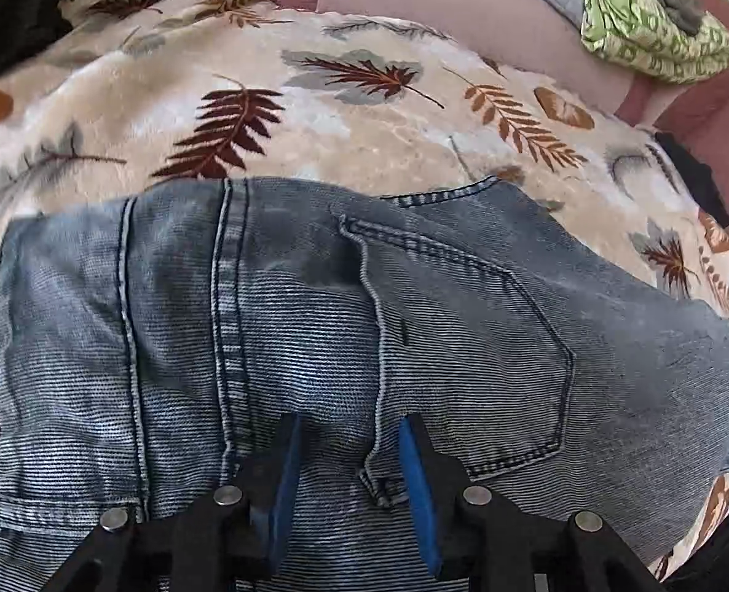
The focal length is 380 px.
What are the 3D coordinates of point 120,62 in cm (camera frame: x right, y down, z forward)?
(-17.0, -17.4, 19.0)

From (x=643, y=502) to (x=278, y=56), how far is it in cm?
42.4

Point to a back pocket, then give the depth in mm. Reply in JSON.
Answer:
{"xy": [472, 348], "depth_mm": 144}

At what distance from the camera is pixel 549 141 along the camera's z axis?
34.6cm

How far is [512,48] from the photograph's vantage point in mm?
500

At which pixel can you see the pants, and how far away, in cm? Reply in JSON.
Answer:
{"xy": [326, 337], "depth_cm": 12.0}

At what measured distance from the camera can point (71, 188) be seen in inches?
6.04

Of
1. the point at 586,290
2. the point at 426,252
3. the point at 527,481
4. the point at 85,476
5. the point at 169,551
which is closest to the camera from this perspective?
the point at 169,551

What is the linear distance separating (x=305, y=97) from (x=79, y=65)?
223 mm

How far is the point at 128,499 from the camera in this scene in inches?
3.25

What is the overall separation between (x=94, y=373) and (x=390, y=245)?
122 mm

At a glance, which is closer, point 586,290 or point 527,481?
point 527,481

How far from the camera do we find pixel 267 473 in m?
0.082

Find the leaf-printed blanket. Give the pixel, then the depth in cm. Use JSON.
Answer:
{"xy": [361, 109], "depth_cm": 26.7}

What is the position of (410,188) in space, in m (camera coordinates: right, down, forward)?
(0.029, -0.067, 0.228)

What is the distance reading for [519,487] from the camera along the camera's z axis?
0.122m

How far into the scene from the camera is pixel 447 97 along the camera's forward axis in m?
0.327

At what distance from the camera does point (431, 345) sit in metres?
0.134

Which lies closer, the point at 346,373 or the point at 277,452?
the point at 277,452

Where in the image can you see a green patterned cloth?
(651, 24)

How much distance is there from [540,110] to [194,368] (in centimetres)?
47.2
